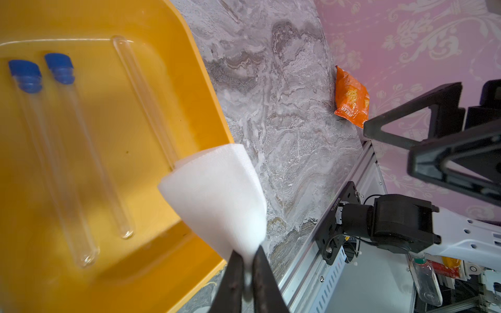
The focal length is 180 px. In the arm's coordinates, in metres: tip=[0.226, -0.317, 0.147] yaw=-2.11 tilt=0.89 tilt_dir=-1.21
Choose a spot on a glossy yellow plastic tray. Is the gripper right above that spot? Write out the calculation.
Glossy yellow plastic tray: pixel (148, 271)
Spot straight below the gripper: (177, 220)
Gap right in the picture ≈ -0.026 m
Gap up in the picture ≈ -0.040 m
Picture right, in the arm's axes = (cos(yaw), sin(yaw)) = (cos(-2.11), sin(-2.11)) = (-0.513, -0.858)
Picture up, in the arm's axes = (-sin(yaw), cos(yaw)) = (0.858, -0.513)
Move = gap right · picture right + gap up · picture up = -0.026 · (-0.513, -0.858) + (-0.040) · (0.858, -0.513) = (-0.021, 0.043) m
New position = tip + move = (0.226, -0.317) + (-0.021, 0.043) = (0.205, -0.274) m
Distance to move = √((-0.021)² + 0.043²) = 0.048 m
Lined up (within 0.02 m)? 0.048 ≥ 0.02, so no
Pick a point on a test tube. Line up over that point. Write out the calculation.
Test tube: pixel (60, 64)
Spot straight below the gripper: (177, 220)
Gap right in the picture ≈ -0.108 m
Gap up in the picture ≈ 0.129 m
Picture right, in the arm's axes = (cos(yaw), sin(yaw)) = (cos(-2.11), sin(-2.11)) = (-0.513, -0.858)
Picture up, in the arm's axes = (-sin(yaw), cos(yaw)) = (0.858, -0.513)
Move = gap right · picture right + gap up · picture up = -0.108 · (-0.513, -0.858) + 0.129 · (0.858, -0.513) = (0.166, 0.026) m
New position = tip + move = (0.226, -0.317) + (0.166, 0.026) = (0.392, -0.291) m
Distance to move = √(0.166² + 0.026²) = 0.168 m
Lined up already (within 0.02 m)? 0.168 ≥ 0.02, so no
